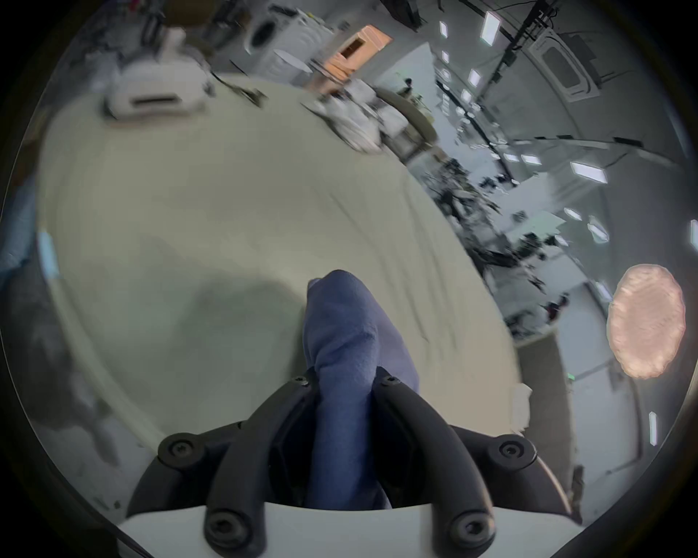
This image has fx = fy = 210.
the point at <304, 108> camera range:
44.7 centimetres
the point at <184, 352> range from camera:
11.7 centimetres
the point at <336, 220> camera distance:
31.8 centimetres
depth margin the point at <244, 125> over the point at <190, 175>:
9.2 centimetres
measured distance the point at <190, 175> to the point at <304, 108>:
46.7 centimetres
